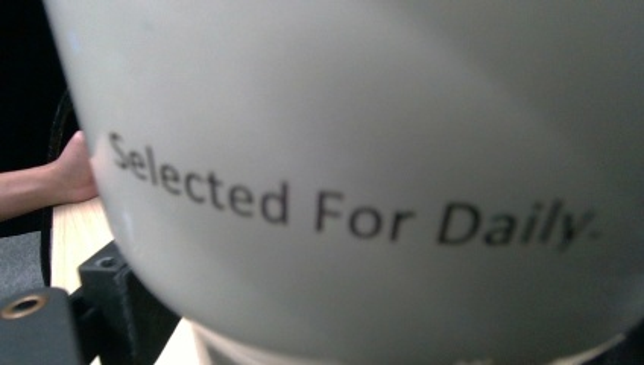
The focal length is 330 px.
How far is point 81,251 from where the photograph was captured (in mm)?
347

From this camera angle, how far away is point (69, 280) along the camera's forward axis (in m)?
0.312

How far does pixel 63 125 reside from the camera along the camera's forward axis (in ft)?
1.409

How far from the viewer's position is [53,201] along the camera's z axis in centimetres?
40.6

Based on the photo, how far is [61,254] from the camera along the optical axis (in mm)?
343
